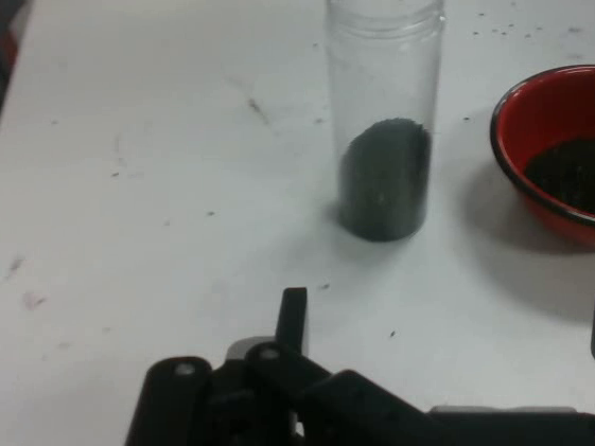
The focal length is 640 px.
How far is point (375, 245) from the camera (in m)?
0.439
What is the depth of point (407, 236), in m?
0.441
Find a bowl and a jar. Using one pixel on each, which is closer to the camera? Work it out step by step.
Bowl: pixel (550, 106), depth ≈ 46.3 cm
Jar: pixel (384, 97), depth ≈ 34.2 cm
Compare the depths: 34.2 < 46.3
Answer: jar
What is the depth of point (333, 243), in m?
0.442
